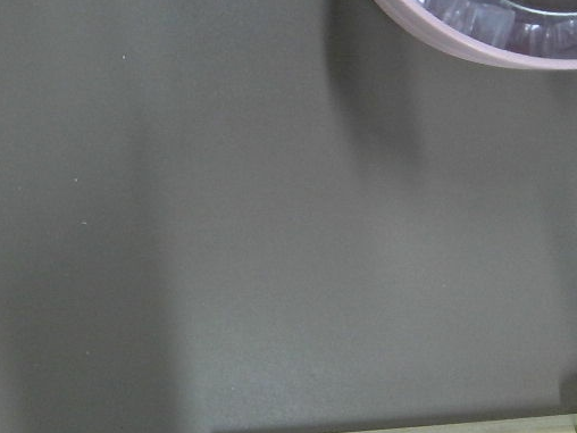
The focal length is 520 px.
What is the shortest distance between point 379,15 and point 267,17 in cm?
6.4

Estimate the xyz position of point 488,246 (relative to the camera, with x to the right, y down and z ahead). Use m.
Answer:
(0.117, 0.017, 0.311)

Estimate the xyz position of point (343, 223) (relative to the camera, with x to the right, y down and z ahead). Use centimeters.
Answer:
(3.2, 0.4, 30.6)

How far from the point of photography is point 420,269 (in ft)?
1.017

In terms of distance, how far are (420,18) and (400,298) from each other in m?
0.162

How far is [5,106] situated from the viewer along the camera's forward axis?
0.951ft

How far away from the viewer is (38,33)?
288mm

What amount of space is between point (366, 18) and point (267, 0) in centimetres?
5.7

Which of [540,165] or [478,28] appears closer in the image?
[478,28]

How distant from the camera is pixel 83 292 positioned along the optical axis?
29.9 centimetres

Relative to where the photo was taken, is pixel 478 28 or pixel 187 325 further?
pixel 187 325

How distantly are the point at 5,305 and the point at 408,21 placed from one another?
0.864 feet

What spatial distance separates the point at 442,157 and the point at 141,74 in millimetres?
179

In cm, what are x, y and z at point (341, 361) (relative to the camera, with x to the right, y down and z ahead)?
(3.1, 8.5, 31.1)

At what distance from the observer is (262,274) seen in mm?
305

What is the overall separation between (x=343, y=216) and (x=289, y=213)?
0.032 meters

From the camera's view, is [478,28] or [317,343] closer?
[478,28]

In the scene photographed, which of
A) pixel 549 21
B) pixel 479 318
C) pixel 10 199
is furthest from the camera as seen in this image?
pixel 479 318

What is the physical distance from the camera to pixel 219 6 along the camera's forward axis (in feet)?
0.961

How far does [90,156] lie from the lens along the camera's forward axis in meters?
0.294

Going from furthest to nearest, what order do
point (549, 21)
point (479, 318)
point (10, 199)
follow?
1. point (479, 318)
2. point (10, 199)
3. point (549, 21)

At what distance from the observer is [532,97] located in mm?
307

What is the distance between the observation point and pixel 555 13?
0.731 feet
